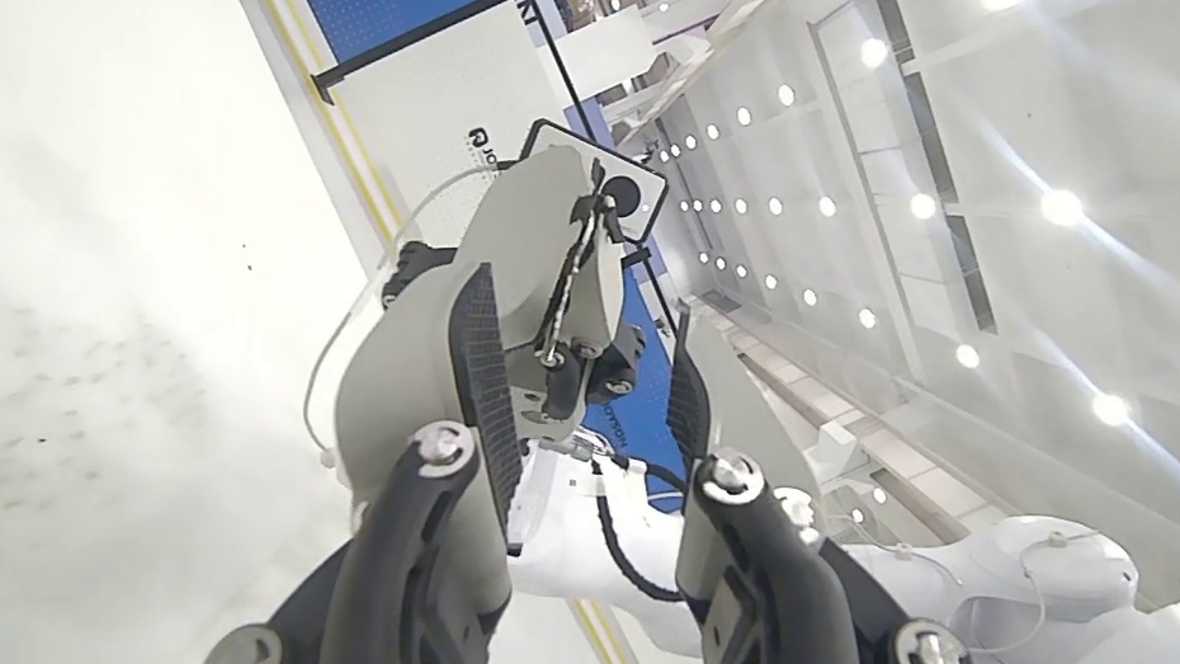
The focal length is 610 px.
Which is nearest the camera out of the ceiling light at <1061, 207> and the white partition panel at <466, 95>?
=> the white partition panel
